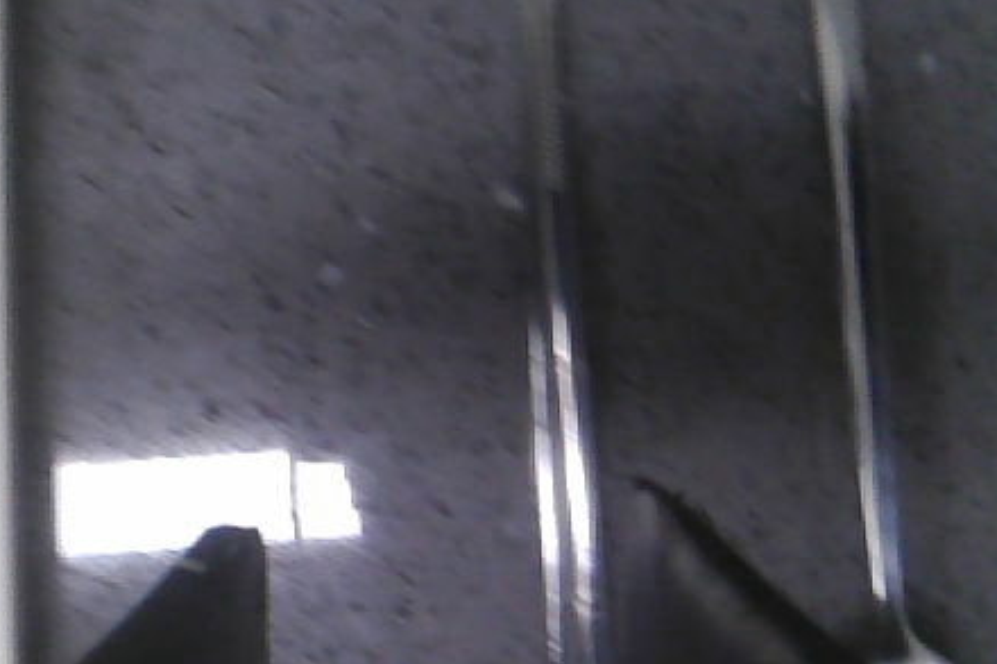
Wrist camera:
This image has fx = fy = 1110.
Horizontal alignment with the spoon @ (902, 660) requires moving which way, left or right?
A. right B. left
A.
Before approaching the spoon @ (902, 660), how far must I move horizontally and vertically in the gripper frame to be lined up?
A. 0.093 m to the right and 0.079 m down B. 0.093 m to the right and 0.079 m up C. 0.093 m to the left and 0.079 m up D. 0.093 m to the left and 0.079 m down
A.
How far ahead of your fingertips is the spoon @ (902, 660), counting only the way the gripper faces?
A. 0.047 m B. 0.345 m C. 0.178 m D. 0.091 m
D.
